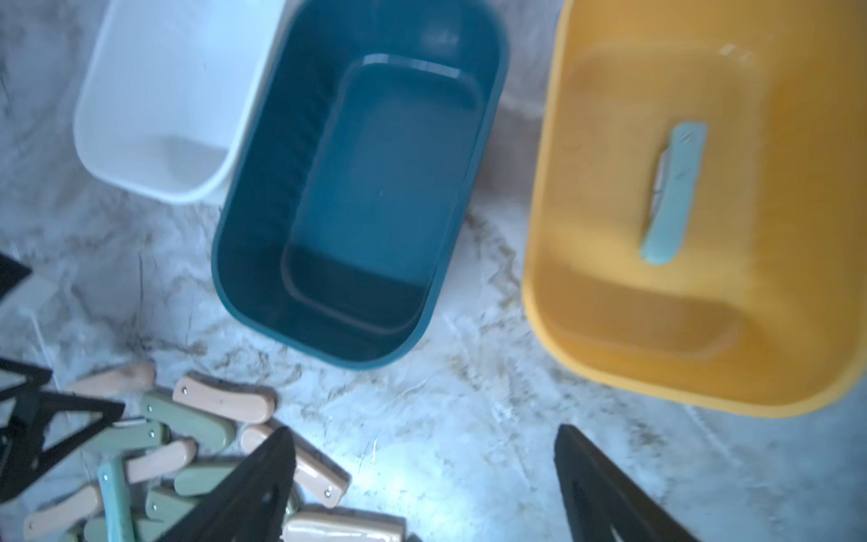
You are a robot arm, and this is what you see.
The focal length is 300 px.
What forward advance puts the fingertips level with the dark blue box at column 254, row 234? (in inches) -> 6 in ahead.
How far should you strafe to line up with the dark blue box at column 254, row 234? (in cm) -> 13 cm left or so.
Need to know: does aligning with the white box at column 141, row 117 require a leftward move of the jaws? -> Yes
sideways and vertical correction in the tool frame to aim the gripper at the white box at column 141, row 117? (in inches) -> Move 11 in left and 3 in up.
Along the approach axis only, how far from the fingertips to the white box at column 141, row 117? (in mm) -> Estimated 251 mm.
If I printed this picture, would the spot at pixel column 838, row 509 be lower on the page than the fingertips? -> Yes.
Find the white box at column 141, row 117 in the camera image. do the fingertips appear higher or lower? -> The fingertips are lower in the camera image.
